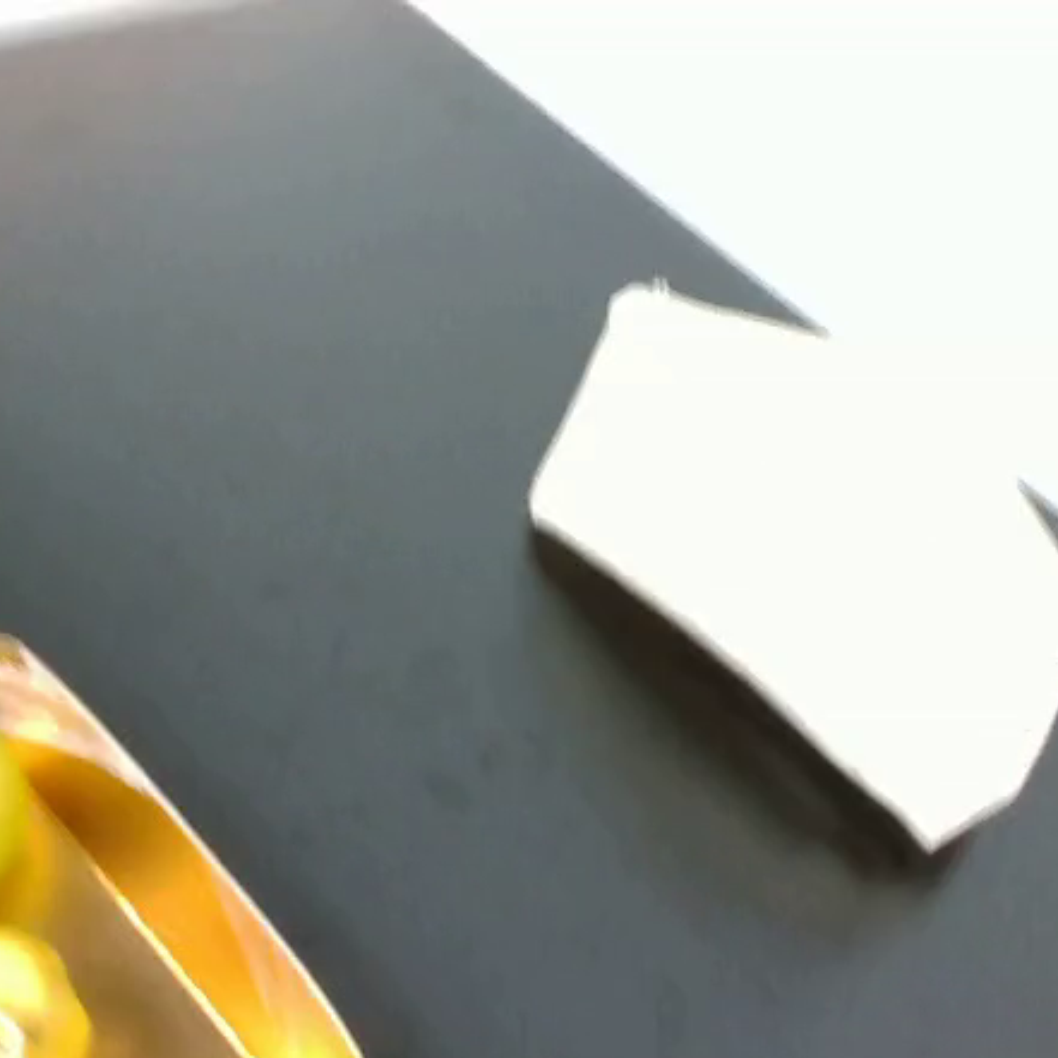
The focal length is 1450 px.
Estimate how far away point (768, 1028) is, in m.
0.42
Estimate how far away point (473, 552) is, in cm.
52.0
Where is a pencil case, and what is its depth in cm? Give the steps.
Pixel: (826, 564)
Edges: (601, 338), (1052, 722)
Span in the image = √((1052 - 601)² + (722 - 338)²) = 592 px
Actual span ≈ 21.3 cm
Depth = focal length · actual span / span in the image = 1450 · 21.3 / 592 = 52.2 cm
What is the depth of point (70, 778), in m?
0.39
